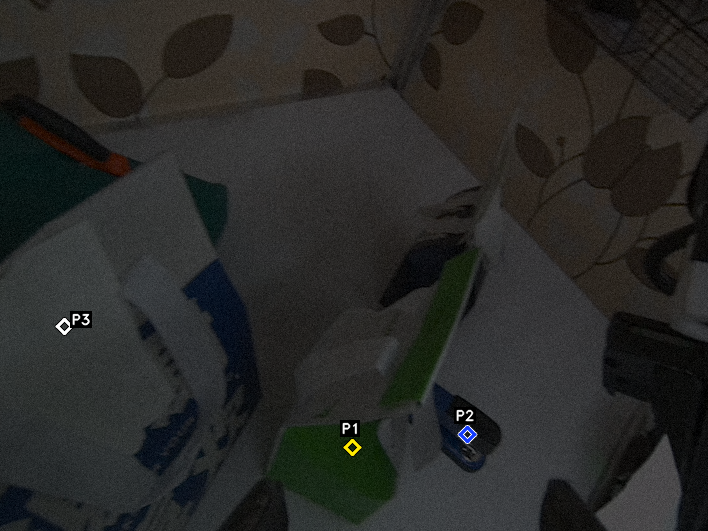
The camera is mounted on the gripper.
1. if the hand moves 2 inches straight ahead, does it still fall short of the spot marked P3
yes
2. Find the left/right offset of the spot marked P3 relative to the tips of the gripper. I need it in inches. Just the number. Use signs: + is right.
-6.5
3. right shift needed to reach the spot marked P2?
yes
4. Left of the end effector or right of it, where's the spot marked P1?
left
